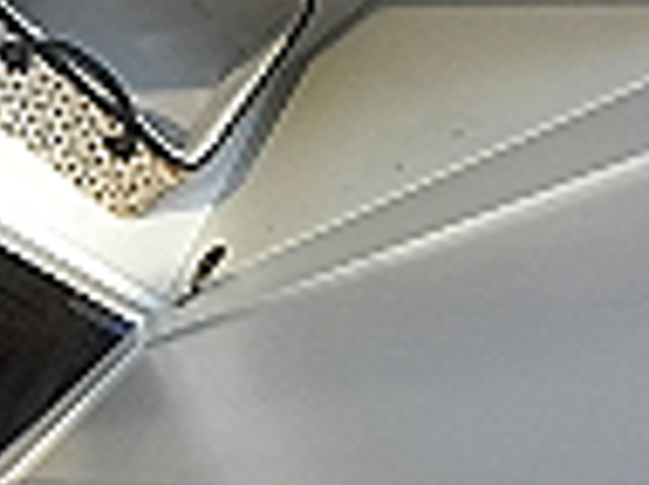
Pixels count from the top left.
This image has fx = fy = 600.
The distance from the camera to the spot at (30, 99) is 27 in.
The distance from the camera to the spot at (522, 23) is 19 in.
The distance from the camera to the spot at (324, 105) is 30 in.
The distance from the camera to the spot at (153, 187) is 29 in.
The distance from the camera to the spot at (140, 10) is 31 in.
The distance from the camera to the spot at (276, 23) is 33 in.
